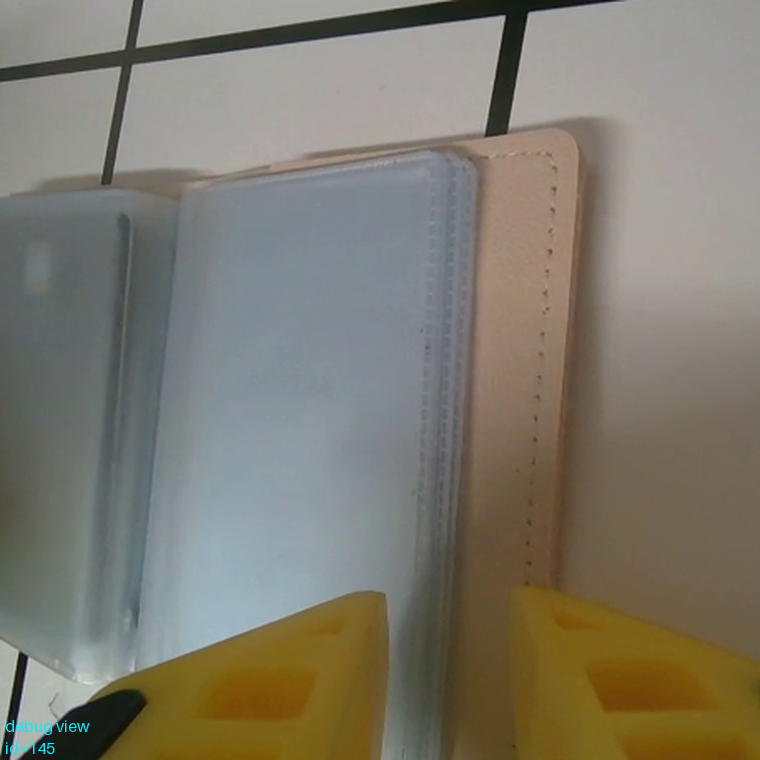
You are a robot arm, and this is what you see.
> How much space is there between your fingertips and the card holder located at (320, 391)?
Estimated at 4.1 cm.
